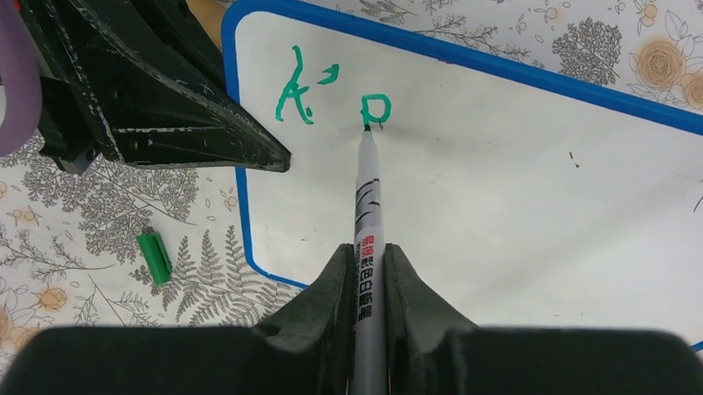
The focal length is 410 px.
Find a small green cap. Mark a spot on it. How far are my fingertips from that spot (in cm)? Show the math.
Where the fingertips would meet: at (369, 253), depth ≈ 14.9 cm
Small green cap: at (149, 239), depth ≈ 31.4 cm
Ahead = object depth − fingertip depth = 31.4 − 14.9 = 16.5 cm
Right of the fingertips ≈ -16.9 cm
Down from the fingertips ≈ 1.1 cm
Total distance = √(ahead² + right² + down²) = √(16.5² + (-16.9)² + 1.1²) = 23.6 cm
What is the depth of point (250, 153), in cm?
20.4
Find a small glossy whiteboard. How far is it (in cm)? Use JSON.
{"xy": [551, 174], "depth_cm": 18.2}
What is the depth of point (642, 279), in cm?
22.0
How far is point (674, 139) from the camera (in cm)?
15.8
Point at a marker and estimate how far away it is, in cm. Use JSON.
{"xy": [363, 379], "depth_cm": 9.4}
